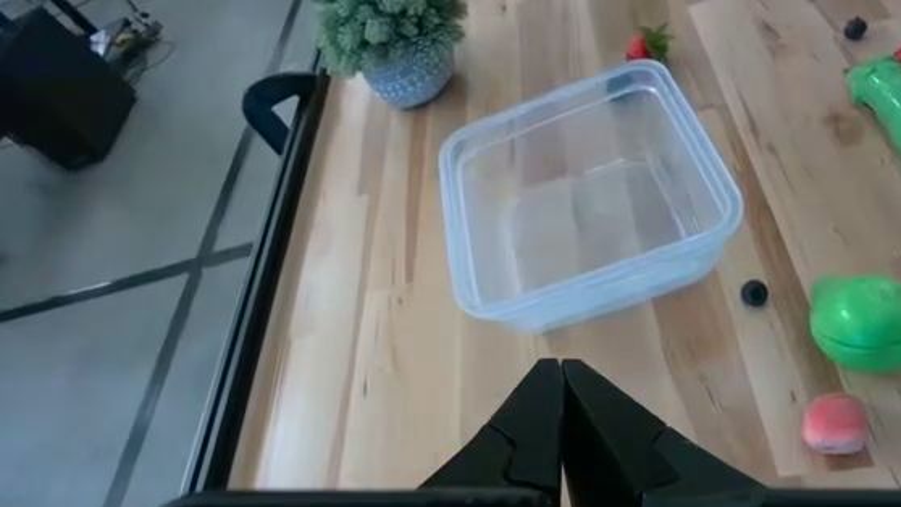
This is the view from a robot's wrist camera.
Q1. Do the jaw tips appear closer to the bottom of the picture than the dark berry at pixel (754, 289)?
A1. Yes.

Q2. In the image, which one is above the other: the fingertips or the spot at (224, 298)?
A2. The spot at (224, 298) appears above the fingertips in the image.

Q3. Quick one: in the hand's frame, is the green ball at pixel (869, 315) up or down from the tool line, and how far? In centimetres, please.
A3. In the end effector's frame, the vertical correction needed to align with the green ball at pixel (869, 315) is 3.8 centimetres down.

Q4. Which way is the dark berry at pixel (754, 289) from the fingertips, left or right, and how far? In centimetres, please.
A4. 12.8 centimetres right to line up with the dark berry at pixel (754, 289).

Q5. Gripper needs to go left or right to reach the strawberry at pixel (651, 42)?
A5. Looks like right.

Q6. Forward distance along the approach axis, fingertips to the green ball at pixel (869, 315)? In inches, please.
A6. It's 5.2 inches.

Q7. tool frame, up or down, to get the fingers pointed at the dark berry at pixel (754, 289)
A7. For pointing at the dark berry at pixel (754, 289), the required vertical shift in the gripper's frame is down.

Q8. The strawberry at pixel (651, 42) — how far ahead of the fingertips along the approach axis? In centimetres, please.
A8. I'd say 38.0 centimetres.

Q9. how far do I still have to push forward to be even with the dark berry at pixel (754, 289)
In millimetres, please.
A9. 195 millimetres forward.

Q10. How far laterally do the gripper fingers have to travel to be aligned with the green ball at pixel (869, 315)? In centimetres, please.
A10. 15.6 centimetres right, approximately.

